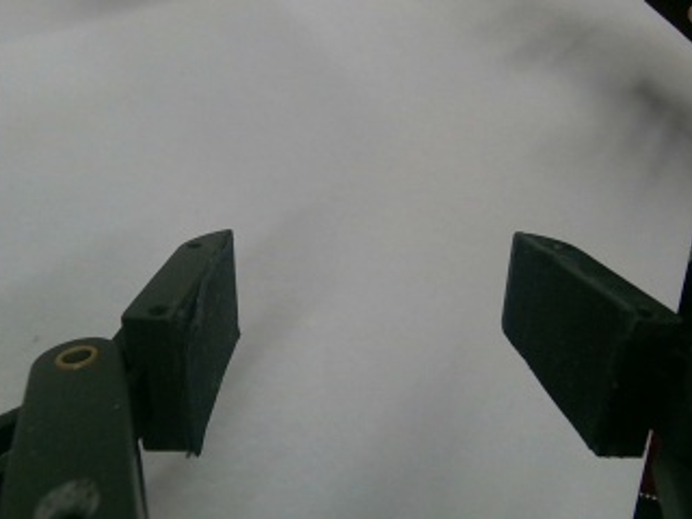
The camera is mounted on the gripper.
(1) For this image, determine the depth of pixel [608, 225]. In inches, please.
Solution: 10.4 inches
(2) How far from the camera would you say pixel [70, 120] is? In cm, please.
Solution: 15.3 centimetres
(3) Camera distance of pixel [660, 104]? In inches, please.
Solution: 14.6 inches
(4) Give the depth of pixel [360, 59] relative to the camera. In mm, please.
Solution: 237 millimetres
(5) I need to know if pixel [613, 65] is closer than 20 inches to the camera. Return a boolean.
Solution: true
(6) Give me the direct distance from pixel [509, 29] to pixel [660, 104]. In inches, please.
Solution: 5.7 inches
